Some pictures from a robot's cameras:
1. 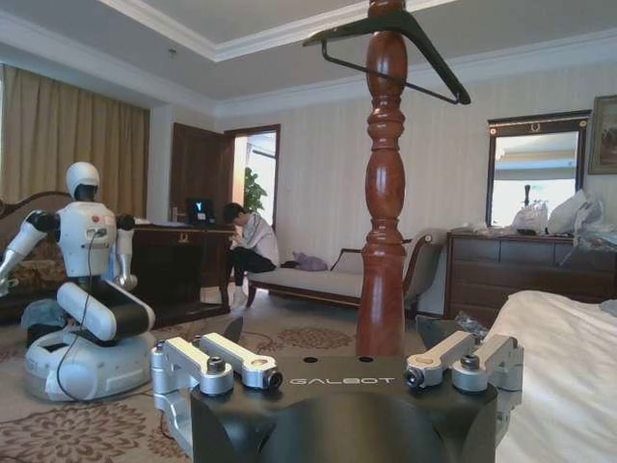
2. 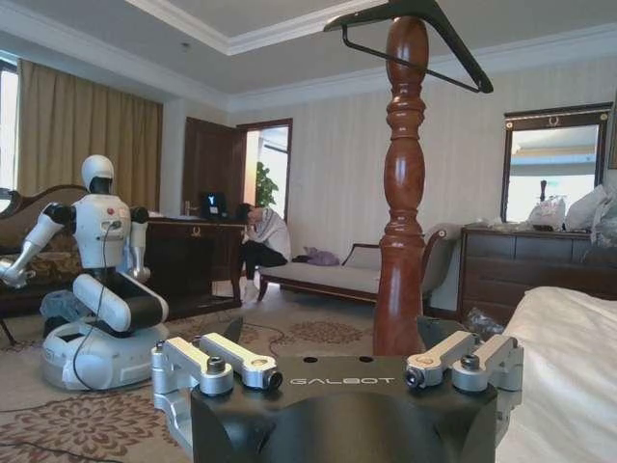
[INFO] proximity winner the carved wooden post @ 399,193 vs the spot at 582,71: carved wooden post @ 399,193
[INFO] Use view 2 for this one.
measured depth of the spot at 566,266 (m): 2.65
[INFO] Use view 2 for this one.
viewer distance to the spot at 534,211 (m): 2.94
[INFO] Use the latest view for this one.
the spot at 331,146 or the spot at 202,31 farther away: spot at 331,146
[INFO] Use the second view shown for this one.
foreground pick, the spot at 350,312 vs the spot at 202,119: spot at 350,312
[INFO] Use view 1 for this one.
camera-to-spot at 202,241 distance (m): 3.21
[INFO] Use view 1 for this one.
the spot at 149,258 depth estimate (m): 2.96
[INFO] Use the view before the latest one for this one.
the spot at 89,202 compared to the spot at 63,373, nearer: spot at 63,373
